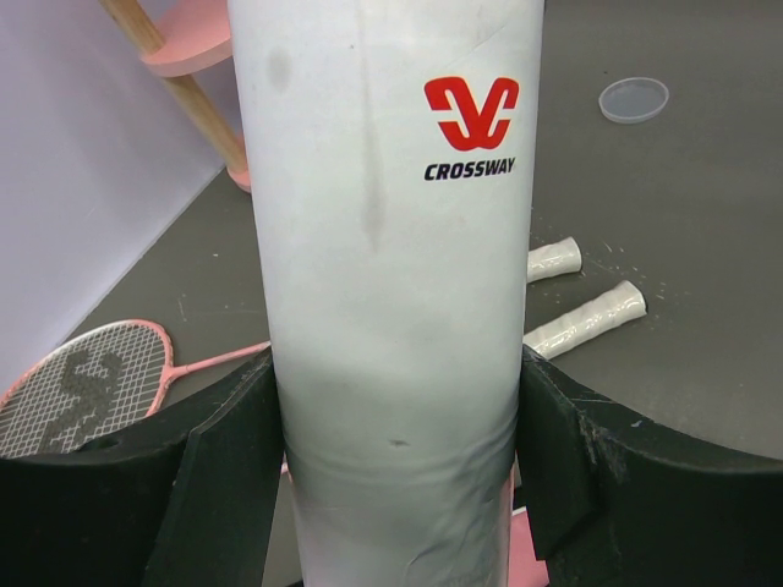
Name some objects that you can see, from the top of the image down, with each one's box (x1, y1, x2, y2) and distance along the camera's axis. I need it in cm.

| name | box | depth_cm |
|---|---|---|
| pink wooden shelf rack | [100, 0, 250, 191] | 47.7 |
| clear plastic lid | [598, 77, 669, 125] | 50.5 |
| pink badminton racket | [0, 320, 269, 457] | 51.6 |

